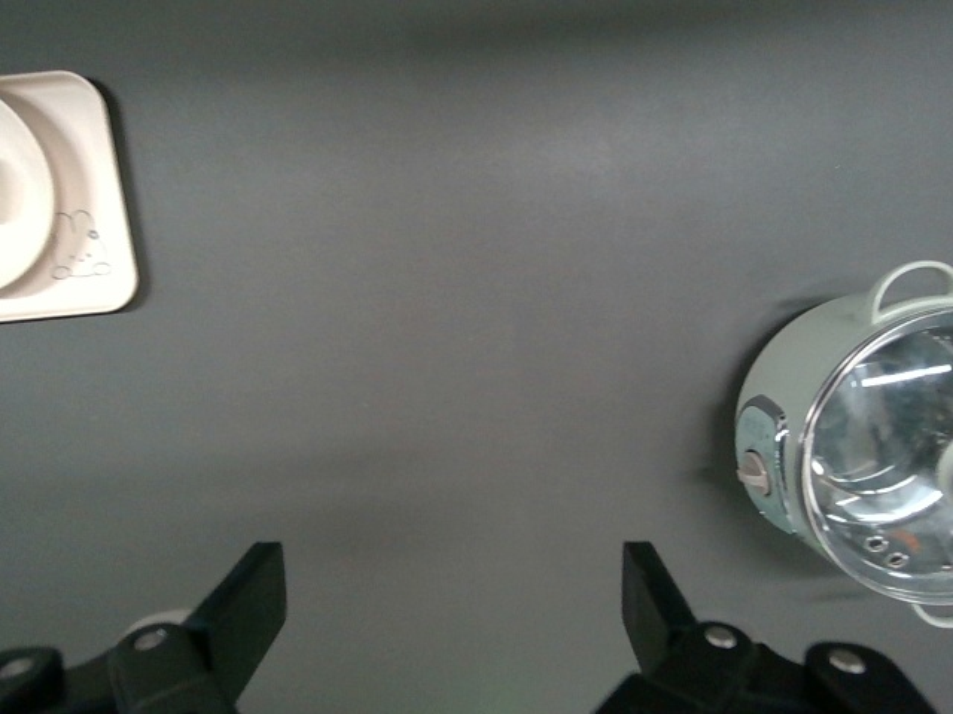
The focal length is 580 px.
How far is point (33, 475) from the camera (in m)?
0.602
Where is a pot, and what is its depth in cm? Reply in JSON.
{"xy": [856, 461], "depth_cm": 53.1}
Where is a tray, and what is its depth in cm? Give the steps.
Location: (104, 223)
Edge pixels: (69, 72), (69, 314)
Apparent span = 314 - 72 = 242 px
Physical span ≈ 22.9 cm
Distance from the camera = focal length × physical span / apparent span = 580 × 22.9 / 242 = 54.9 cm
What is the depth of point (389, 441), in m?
0.591
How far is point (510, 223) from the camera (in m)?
0.553
